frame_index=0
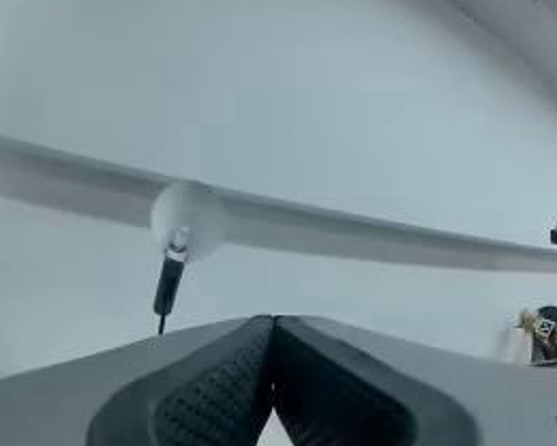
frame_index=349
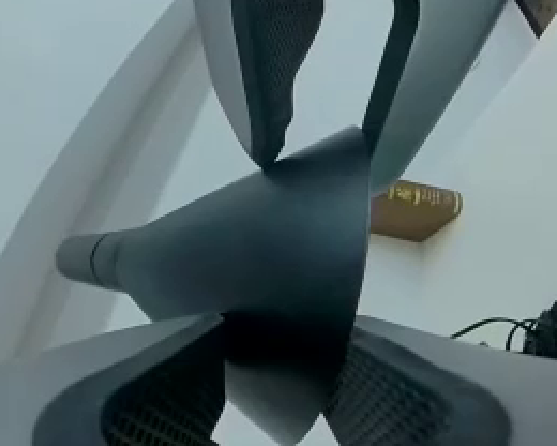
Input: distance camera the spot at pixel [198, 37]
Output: 2.9ft
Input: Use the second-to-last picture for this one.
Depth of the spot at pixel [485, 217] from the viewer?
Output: 5.0ft
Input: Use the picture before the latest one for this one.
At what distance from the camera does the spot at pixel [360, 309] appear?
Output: 4.3ft
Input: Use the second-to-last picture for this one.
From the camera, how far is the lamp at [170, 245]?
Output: 2.0ft
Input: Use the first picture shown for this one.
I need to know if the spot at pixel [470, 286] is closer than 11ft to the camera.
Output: yes
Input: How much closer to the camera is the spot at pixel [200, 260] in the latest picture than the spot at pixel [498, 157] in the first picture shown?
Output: 5.1ft
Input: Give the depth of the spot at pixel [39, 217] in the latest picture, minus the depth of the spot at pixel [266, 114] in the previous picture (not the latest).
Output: -1.8ft
